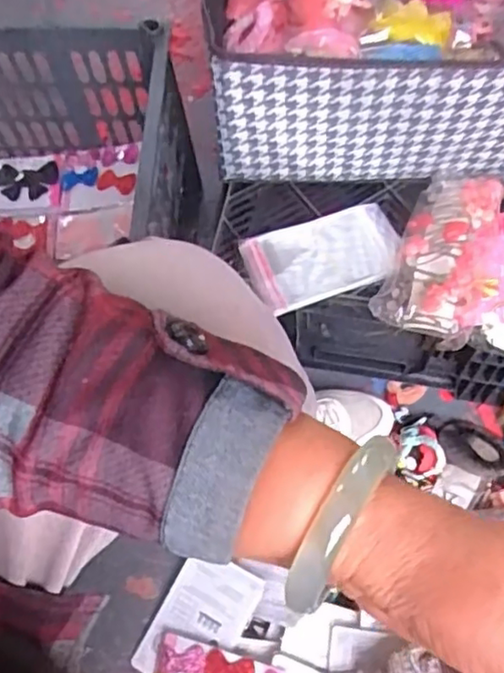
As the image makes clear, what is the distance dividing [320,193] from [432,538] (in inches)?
23.25

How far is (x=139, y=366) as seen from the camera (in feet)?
0.822

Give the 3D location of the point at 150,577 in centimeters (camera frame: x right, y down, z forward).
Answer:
(-11.5, 27.6, 72.5)

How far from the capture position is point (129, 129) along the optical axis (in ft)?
2.904

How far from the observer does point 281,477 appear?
227 mm

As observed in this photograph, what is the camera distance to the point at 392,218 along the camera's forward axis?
733 mm

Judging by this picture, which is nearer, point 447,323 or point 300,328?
point 447,323

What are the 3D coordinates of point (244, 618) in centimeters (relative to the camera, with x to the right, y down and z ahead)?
(-0.7, 30.3, 67.1)

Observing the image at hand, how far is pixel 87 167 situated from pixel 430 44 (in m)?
0.496

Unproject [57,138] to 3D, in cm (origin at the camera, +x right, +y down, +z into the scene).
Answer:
(-26.9, -27.5, 91.1)

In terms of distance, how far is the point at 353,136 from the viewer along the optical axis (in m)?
0.632

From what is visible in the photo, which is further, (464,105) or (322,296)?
(322,296)

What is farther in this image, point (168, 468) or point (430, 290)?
point (430, 290)

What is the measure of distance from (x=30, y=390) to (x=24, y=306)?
0.116 feet

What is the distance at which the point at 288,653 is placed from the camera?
64.5 cm

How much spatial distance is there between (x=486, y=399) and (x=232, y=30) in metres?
0.544

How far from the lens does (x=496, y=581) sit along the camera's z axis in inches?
7.61

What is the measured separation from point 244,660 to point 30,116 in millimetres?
731

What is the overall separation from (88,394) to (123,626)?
0.556 meters

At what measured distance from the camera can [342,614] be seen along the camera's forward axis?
0.652 m

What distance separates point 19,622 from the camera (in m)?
0.359

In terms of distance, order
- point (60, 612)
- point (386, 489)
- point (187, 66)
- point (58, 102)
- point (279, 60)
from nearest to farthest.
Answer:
point (386, 489), point (60, 612), point (279, 60), point (58, 102), point (187, 66)

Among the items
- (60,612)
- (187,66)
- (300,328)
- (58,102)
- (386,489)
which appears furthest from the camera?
(187,66)
